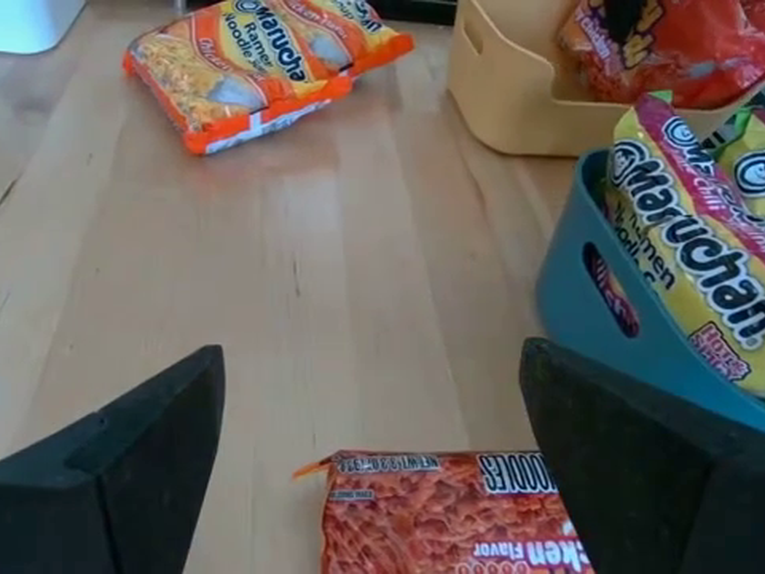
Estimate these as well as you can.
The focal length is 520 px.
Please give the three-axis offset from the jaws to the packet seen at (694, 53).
Right by 24.9cm, up by 8.2cm, forward by 29.1cm
